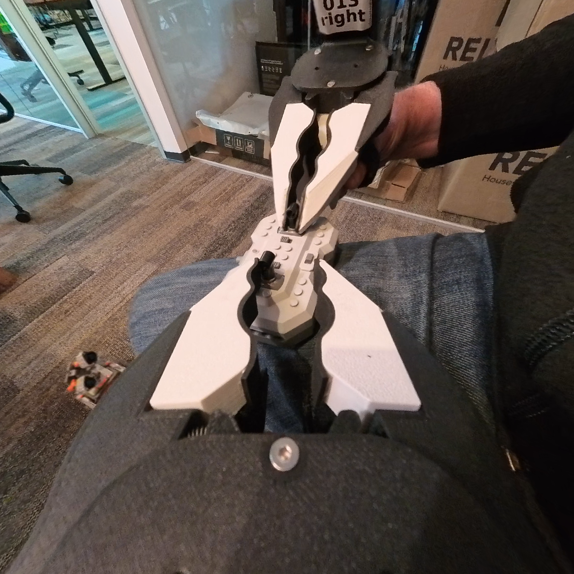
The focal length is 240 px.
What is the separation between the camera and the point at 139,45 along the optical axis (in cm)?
122.7

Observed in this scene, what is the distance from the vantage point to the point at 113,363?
0.845 meters

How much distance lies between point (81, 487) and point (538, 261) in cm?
16.1

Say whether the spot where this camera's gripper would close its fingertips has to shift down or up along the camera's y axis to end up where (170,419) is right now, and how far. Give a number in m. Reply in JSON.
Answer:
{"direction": "down", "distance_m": 0.048}

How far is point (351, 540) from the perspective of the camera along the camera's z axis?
39mm

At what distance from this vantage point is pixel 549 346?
0.084 metres

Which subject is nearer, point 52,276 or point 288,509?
point 288,509

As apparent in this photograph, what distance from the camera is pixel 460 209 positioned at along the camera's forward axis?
1174 millimetres

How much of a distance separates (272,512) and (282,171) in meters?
0.176

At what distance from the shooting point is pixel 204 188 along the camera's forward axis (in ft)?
4.930

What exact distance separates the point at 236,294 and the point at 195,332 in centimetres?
2.6

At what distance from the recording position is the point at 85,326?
0.962 metres

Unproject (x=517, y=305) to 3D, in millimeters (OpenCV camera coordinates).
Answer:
(99, 8, 103)

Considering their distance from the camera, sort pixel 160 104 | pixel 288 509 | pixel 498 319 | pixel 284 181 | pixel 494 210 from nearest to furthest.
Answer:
pixel 288 509, pixel 498 319, pixel 284 181, pixel 494 210, pixel 160 104

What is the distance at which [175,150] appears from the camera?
5.403 ft

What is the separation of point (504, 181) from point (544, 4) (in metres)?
0.518

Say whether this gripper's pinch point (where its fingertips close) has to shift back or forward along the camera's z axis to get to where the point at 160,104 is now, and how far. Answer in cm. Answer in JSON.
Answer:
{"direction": "forward", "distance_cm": 127.0}

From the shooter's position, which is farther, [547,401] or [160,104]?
[160,104]

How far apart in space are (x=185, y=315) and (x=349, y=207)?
1343 millimetres

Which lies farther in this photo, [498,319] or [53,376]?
[53,376]

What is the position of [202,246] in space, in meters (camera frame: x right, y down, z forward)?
(-0.417, -0.199, 1.195)

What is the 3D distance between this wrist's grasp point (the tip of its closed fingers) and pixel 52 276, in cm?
147.6

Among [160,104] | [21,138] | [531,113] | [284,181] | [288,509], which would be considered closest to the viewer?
[288,509]

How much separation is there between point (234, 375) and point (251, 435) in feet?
0.065

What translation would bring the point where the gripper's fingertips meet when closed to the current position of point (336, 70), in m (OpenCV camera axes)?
(0.037, -0.148, 0.030)

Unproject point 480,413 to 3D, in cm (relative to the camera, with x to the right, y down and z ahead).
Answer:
(9.0, 5.8, 11.2)

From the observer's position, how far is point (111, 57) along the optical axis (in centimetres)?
380.3
